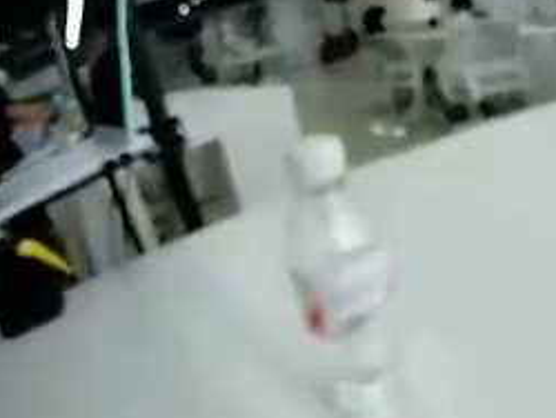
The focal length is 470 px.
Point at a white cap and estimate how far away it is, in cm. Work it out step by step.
Pixel: (316, 161)
Edge pixels: (289, 167), (345, 156)
Apparent size = sqrt((345 - 289)**2 + (167 - 156)**2) = 57 px
Real size ~ 3.1 cm
Depth = focal length * real size / apparent size = 470 * 3.1 / 57 = 25.6 cm
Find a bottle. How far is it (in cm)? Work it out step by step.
Pixel: (341, 267)
Edge pixels: (299, 294), (389, 270)
Apparent size = sqrt((389 - 299)**2 + (294 - 270)**2) = 93 px
Real size ~ 5.3 cm
Depth = focal length * real size / apparent size = 470 * 5.3 / 93 = 26.8 cm
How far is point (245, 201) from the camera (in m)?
2.137
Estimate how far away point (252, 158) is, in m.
2.090
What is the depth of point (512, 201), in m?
0.535
